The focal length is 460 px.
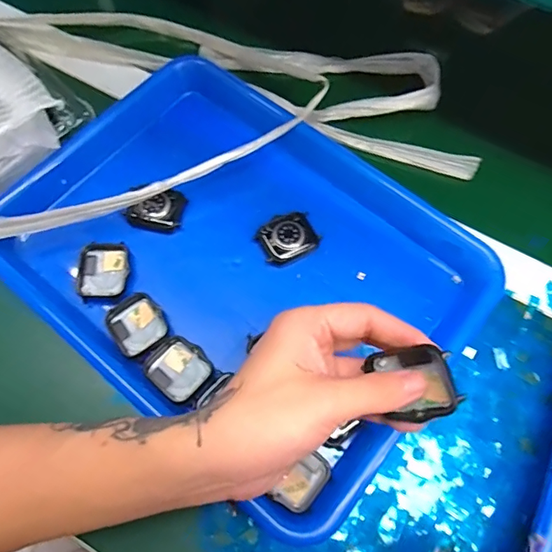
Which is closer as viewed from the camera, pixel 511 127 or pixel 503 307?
pixel 503 307

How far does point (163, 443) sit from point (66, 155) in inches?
10.13

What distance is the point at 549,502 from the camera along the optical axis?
276mm

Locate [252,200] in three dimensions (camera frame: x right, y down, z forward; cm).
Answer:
(-2.0, -6.2, 37.7)

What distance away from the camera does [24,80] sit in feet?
1.122

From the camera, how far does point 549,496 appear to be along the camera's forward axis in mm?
278

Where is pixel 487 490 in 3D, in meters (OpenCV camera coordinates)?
(0.139, 0.142, 0.303)

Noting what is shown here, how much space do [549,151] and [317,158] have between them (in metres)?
0.815

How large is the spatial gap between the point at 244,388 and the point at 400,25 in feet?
3.032

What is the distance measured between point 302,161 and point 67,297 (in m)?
0.214

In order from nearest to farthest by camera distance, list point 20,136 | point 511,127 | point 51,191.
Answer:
point 20,136 < point 51,191 < point 511,127

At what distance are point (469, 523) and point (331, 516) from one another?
0.096 metres

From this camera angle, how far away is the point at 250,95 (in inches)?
16.40

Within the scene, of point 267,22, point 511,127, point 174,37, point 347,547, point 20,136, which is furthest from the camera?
point 267,22

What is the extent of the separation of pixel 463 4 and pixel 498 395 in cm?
72.9

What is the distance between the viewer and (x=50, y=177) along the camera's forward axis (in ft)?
1.189

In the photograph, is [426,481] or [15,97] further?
[15,97]

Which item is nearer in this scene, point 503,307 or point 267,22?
point 503,307

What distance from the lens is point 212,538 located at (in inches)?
11.16

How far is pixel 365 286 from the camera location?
14.01 inches

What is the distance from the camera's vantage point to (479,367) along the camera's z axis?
1.098 ft

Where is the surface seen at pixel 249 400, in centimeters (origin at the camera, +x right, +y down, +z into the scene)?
(-1.3, 6.0, 21.9)

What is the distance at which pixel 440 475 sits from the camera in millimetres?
306
